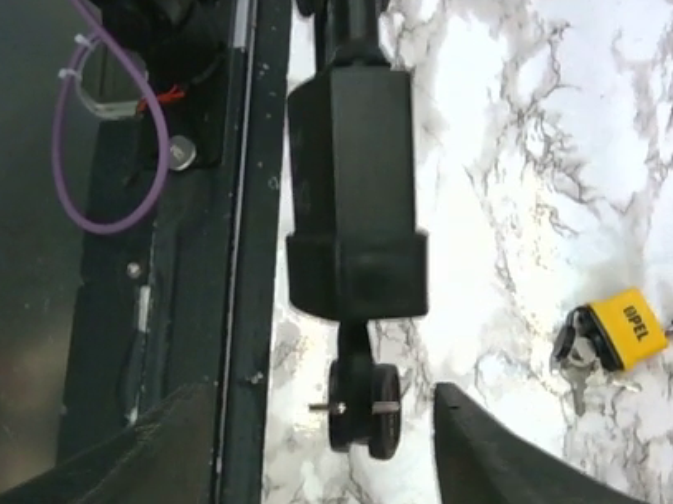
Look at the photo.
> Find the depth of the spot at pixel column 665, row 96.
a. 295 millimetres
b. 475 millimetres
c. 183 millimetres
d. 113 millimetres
b.
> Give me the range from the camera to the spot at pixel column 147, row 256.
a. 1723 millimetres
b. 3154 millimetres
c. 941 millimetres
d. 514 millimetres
d.
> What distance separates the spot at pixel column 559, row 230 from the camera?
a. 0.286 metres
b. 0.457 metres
b.
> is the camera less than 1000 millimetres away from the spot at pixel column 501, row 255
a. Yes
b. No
a.
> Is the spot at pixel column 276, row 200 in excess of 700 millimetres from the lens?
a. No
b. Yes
a.
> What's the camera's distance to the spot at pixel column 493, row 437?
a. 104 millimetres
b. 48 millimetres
a.
